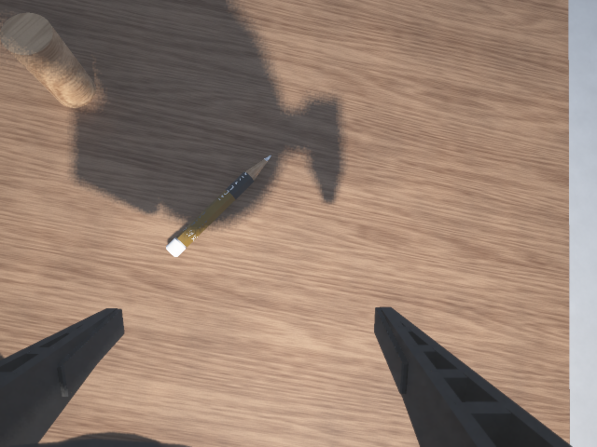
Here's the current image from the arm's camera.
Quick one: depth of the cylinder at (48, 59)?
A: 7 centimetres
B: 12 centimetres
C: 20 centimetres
C
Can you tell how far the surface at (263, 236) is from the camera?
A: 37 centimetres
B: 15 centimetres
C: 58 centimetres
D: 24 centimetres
D
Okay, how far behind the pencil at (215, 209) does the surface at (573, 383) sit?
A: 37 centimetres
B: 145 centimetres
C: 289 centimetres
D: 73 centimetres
D
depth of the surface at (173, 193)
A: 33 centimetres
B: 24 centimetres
B
